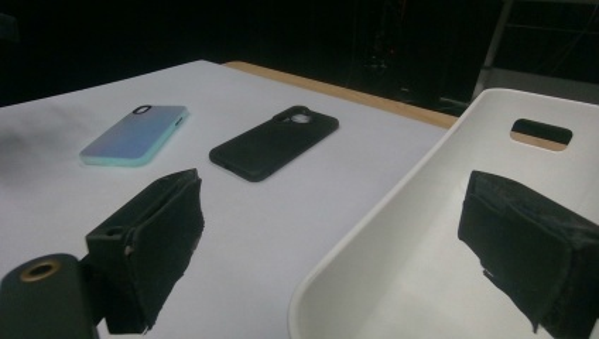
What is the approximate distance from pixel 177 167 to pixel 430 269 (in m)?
0.26

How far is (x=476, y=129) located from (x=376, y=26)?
1801mm

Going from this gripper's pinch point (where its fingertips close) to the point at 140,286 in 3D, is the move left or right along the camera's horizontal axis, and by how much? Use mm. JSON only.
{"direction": "left", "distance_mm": 43}

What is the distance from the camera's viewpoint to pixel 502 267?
77 millimetres

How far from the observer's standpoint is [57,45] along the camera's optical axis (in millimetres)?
884

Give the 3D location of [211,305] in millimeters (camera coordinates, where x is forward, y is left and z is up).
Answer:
(200, 57, -89)

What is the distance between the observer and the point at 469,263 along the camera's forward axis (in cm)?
22.4

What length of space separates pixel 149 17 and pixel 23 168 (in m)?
0.97

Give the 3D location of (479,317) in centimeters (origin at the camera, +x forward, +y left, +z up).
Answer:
(19.0, -11.4, -9.2)

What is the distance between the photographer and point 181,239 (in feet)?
0.27

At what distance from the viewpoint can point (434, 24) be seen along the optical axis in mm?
1536

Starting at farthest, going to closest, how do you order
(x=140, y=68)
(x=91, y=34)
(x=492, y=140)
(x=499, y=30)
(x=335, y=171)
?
1. (x=499, y=30)
2. (x=140, y=68)
3. (x=91, y=34)
4. (x=335, y=171)
5. (x=492, y=140)

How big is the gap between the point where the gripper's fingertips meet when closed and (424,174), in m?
0.09

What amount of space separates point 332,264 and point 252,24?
160.4 cm

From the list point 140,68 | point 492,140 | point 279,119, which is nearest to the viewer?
point 492,140

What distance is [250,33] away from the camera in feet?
5.03

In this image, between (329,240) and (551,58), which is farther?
(551,58)

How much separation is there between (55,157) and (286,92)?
32.4 cm

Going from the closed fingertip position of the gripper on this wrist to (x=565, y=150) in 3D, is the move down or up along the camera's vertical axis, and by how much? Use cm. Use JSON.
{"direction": "up", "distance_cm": 2.3}

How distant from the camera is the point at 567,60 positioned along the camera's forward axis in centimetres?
141.9

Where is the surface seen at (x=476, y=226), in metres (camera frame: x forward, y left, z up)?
(0.084, -0.049, -0.016)

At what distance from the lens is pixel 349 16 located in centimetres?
138.4

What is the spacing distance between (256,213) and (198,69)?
1.435ft

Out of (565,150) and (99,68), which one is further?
(99,68)

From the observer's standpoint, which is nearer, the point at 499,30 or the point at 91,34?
the point at 91,34

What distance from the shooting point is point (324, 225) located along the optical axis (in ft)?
0.85

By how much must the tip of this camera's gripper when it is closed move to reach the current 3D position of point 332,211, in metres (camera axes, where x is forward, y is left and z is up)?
(0.161, -0.022, -0.029)
